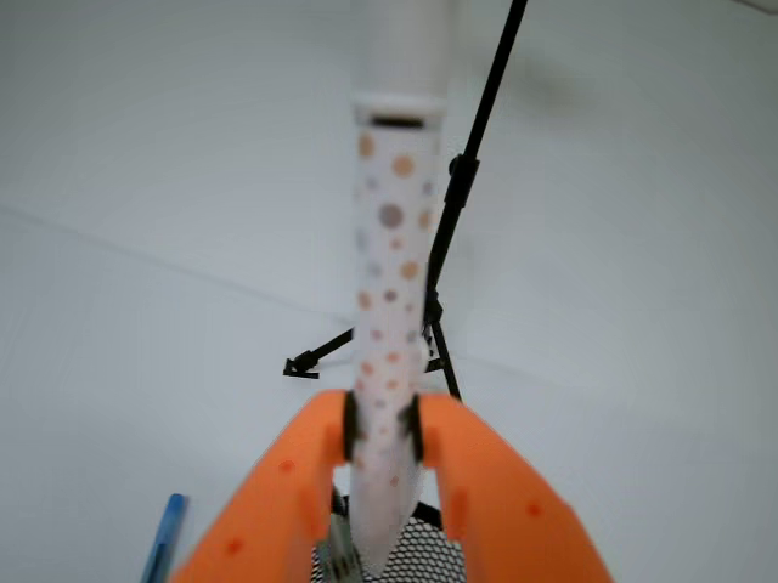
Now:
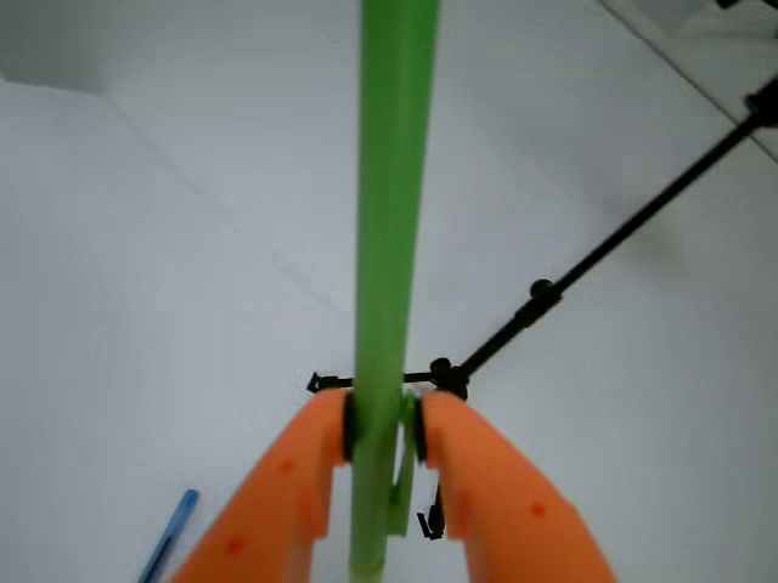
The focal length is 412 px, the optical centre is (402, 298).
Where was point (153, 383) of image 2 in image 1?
[99, 416]
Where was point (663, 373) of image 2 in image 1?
[621, 211]
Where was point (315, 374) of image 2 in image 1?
[288, 360]
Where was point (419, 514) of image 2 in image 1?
hidden
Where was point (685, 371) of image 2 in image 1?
[639, 198]
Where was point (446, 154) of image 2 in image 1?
[321, 96]
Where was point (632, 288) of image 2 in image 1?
[552, 141]
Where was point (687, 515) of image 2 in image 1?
[715, 342]
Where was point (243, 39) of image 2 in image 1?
[85, 79]
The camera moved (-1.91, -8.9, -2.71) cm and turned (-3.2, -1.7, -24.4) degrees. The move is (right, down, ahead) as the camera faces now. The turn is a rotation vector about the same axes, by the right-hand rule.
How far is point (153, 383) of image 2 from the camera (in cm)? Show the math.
Match in image 1: (99, 416)
Lens distortion: small
Without the rotation = (99, 416) rotated by (3.2, 1.7, 24.4) degrees = (103, 261)
Parallax in y = 261 - 383 = -122 px
Pixels from centre = 261 - 298 = -37 px
Depth = (focal length * move down - pixels from centre * move ahead) / parallax = (412 * (-8.9) - (-37) * (-2.71)) / (-122) = (-3666.8 - 100.27) / (-122) = -3767.07 / (-122) = 30.9 cm
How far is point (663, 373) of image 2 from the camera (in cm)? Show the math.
Match in image 1: (621, 211)
Lens distortion: small
Without the rotation = (621, 211) rotated by (3.2, 1.7, 24.4) degrees = (660, 290)
Parallax in y = 290 - 373 = -83 px
Pixels from centre = 290 - 298 = -8 px
Depth = (focal length * move down - pixels from centre * move ahead) / parallax = (412 * (-8.9) - (-8) * (-2.71)) / (-83) = (-3666.8 - 21.68) / (-83) = -3688.48 / (-83) = 44.4 cm
